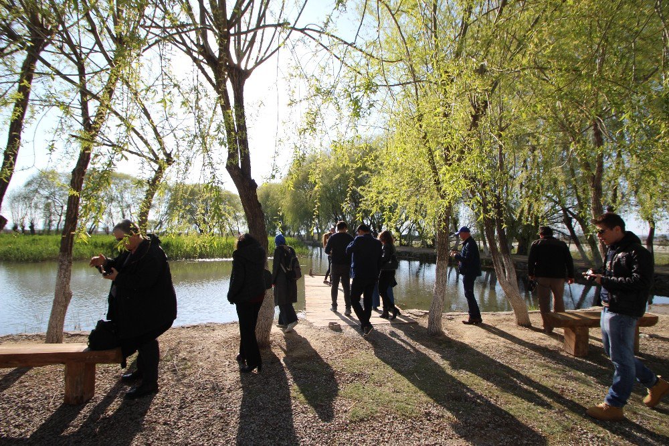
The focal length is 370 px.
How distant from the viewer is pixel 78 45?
4141mm

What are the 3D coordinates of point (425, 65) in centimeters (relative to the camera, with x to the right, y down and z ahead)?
(128, -220, 524)

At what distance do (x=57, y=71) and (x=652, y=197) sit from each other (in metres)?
7.34

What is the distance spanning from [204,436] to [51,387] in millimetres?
1914

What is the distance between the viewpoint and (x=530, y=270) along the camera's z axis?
618 centimetres

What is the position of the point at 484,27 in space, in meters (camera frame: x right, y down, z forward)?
(2.11, -2.76, 5.27)

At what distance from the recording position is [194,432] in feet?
9.92

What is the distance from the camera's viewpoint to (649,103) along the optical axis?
4.05 m

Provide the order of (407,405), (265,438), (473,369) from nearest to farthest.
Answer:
1. (265,438)
2. (407,405)
3. (473,369)

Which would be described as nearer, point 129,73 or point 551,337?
point 129,73

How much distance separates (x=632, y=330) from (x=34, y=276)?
18.1 metres

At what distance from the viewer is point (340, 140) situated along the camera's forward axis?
16.7ft

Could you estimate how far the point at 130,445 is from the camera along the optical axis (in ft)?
9.18

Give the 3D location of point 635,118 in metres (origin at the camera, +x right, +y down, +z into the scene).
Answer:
(2.87, -0.99, 3.57)

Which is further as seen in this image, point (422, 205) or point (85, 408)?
point (422, 205)

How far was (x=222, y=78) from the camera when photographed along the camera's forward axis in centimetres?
450

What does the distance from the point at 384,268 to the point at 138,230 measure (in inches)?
189

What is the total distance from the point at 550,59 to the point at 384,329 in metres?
4.57

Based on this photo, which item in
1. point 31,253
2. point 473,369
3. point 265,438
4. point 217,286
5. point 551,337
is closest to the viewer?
point 265,438

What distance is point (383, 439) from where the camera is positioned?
2977mm

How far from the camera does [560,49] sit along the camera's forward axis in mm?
4996

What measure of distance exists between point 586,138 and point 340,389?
4882 mm

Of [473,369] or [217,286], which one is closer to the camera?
[473,369]
